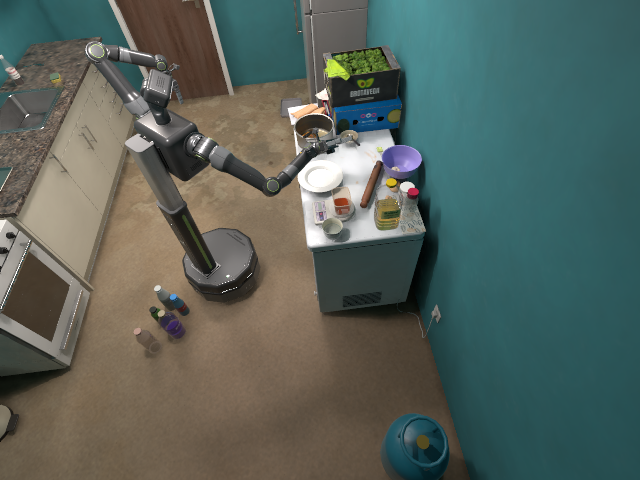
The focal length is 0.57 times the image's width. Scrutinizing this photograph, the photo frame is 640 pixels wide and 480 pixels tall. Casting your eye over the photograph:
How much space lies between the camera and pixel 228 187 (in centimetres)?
342.5

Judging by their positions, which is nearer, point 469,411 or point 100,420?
point 469,411

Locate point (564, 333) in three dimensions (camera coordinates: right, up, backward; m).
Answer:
(0.706, -0.270, -1.078)

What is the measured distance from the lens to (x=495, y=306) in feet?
4.857

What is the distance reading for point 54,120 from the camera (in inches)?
103.49

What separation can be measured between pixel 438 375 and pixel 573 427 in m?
1.290

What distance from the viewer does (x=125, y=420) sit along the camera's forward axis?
228.8 cm

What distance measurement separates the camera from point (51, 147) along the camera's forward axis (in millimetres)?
2563

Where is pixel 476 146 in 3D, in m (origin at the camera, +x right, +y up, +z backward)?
(0.617, 0.369, -1.473)

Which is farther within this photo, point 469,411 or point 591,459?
point 469,411

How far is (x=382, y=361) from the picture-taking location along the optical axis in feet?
7.922

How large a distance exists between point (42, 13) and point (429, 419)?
4.703 m

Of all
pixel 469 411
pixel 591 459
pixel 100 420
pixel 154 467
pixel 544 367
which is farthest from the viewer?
pixel 100 420

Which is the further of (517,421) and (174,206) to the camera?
(174,206)

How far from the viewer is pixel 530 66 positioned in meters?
1.082

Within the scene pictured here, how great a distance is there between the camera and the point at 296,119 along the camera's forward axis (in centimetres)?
261.3

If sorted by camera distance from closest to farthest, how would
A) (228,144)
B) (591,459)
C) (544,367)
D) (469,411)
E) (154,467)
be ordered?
(591,459)
(544,367)
(469,411)
(154,467)
(228,144)

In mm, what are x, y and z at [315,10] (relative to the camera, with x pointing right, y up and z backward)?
(-36, 1841, -2996)

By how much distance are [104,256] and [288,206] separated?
155.2cm

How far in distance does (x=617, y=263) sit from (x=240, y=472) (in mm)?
2088

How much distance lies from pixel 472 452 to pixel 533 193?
1.478 meters

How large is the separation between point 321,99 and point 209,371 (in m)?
2.031

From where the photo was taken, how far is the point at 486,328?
5.204 ft
